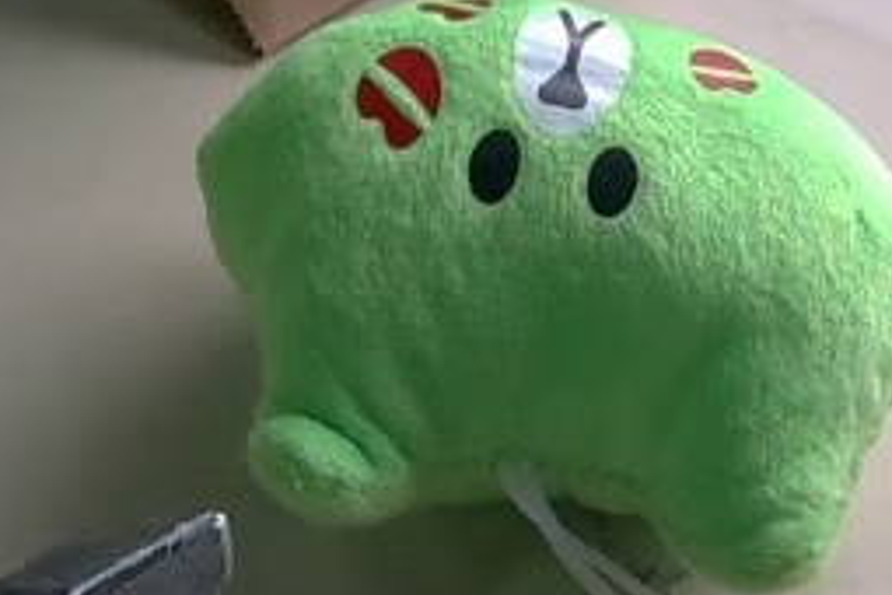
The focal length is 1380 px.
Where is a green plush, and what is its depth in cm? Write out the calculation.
Location: (568, 267)
Edges: (483, 500), (644, 23)
Apparent span = √((644 - 483)² + (500 - 23)²) = 503 px
True span ≈ 6.8 cm
Depth = focal length × true span / apparent span = 1380 × 6.8 / 503 = 18.7 cm
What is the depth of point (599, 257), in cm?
16.9
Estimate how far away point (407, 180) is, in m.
0.175
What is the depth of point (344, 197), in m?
0.174
